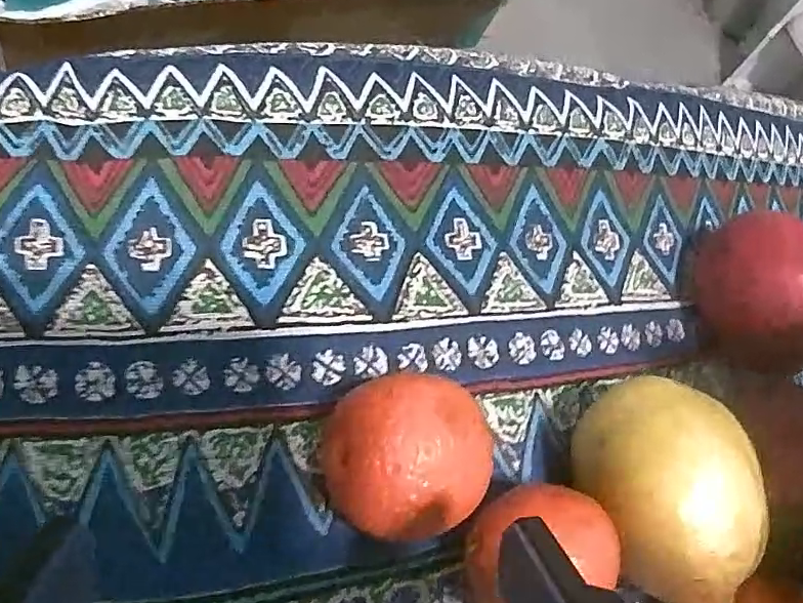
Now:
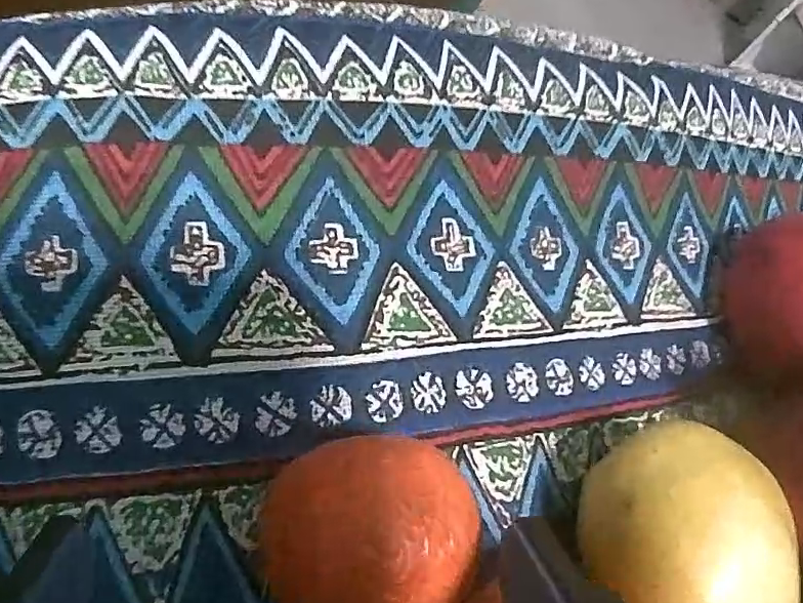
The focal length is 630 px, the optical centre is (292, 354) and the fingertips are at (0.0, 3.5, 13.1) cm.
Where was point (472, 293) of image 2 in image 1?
[479, 277]
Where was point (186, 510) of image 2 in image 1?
[261, 440]
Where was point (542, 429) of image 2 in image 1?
[540, 386]
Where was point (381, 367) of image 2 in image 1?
[409, 333]
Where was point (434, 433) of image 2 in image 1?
[452, 386]
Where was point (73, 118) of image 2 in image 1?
[163, 136]
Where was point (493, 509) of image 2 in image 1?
[502, 448]
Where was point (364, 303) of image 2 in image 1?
[394, 283]
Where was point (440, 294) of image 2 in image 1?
[454, 278]
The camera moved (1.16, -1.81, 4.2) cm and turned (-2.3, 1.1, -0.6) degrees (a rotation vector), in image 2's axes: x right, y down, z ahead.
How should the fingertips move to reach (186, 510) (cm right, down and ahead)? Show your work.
Match in image 1: (261, 440)
Lens distortion: small
With the camera's turn undone = (261, 440) rotated by (2.3, -1.1, 0.6) degrees = (248, 414)
Parallax in y = 414 - 510 = -96 px
Pixels from centre = 414 - 354 = 60 px
Depth = (focal length · move down - pixels from centre · move ahead) / parallax = (630 · (-1.81) - 60 · 4.2) / (-96) = (-1140.3 - 252) / (-96) = -1392.3 / (-96) = 14.5 cm
Right of the camera = (x - centre x) · depth / focal length = (186 - 292) · 14.5 / 630 = -2.4 cm
Down from the camera = (y - centre y) · depth / focal length = (510 - 354) · 14.5 / 630 = 3.6 cm
From the fingertips = (right, down, depth) - fingertips = (-2.4, 3.6, 14.5) - (0.0, 3.5, 13.1) = (-2.4, 0.1, 1.4) cm
Between the fingers? maybe
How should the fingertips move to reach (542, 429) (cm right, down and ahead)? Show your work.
Match in image 1: (540, 386)
Lens distortion: small
With the camera's turn undone = (540, 386) rotated by (2.3, -1.1, 0.6) degrees = (526, 363)
Parallax in y = 363 - 429 = -66 px
Pixels from centre = 363 - 354 = 9 px
Depth = (focal length · move down - pixels from centre · move ahead) / parallax = (630 · (-1.81) - 9 · 4.2) / (-66) = (-1140.3 - 37.8) / (-66) = -1178.1 / (-66) = 17.8 cm
Right of the camera ≈ 7.6 cm
Down from the camera ≈ 2.3 cm
From the fingertips = (right, down, depth) - fingertips = (7.6, 2.3, 17.8) - (0.0, 3.5, 13.1) = (7.6, -1.2, 4.7) cm
Between the fingers? no
